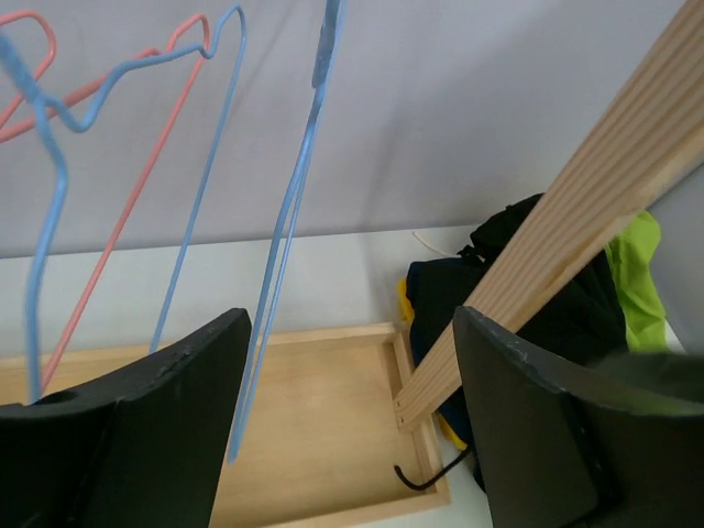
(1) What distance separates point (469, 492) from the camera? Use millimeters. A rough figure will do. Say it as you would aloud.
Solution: Five hundred fifty-nine millimetres.
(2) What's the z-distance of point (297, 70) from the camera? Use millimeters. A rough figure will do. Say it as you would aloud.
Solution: Four hundred sixty-two millimetres.
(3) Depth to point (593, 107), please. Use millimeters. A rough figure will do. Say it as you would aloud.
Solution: Six hundred thirteen millimetres.
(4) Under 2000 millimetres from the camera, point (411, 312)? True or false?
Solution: True.
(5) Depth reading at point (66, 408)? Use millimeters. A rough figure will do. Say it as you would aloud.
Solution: Sixty-three millimetres.
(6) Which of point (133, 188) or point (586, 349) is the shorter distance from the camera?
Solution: Point (586, 349).
